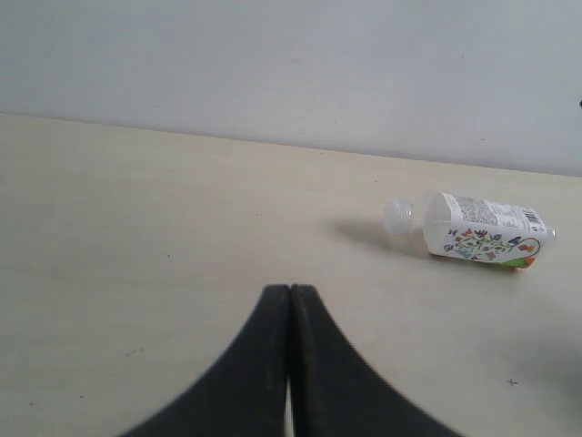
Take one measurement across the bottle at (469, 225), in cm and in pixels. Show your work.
True span ≈ 6.8 cm
Opposite edges: (463, 259), (474, 199)
Span in the image = √((474 - 463)² + (259 - 199)²) = 61 px
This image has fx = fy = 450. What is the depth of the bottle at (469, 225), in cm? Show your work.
Distance from the camera = focal length × true span / span in the image = 450 × 6.8 / 61 = 50.2 cm
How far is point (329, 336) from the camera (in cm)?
8.9
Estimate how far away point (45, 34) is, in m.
0.520
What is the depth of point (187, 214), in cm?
48.6
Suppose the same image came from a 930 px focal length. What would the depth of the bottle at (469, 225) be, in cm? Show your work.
Distance from the camera = focal length × true span / span in the image = 930 × 6.8 / 61 = 103.7 cm
